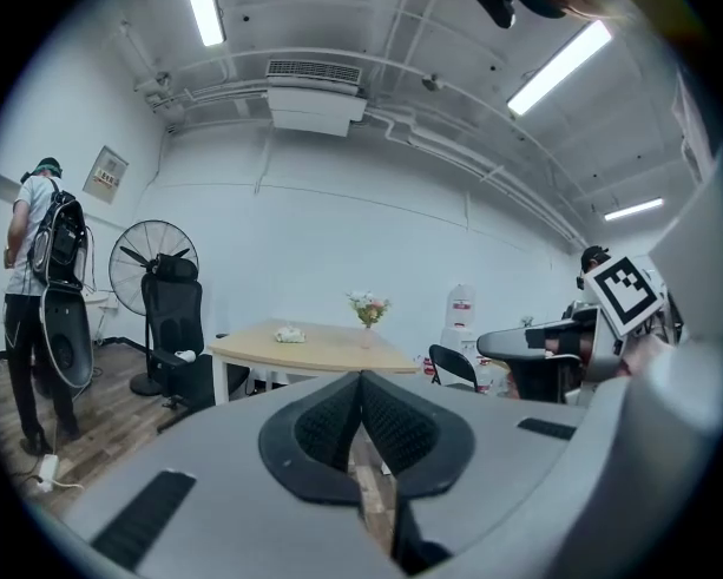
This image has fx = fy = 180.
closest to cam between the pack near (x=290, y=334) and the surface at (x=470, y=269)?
The pack near (x=290, y=334) is nearer the lens.
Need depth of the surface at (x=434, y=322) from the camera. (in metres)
Close to 1.927 m.
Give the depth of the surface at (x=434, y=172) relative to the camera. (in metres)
Roughly 2.045 m.
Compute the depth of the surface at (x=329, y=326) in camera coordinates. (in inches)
The camera is 64.6 in from the surface at (x=329, y=326).
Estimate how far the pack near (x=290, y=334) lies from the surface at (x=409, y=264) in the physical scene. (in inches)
That's roughly 56.2 in.
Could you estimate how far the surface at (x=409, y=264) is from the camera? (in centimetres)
I'd say 189.1 cm.
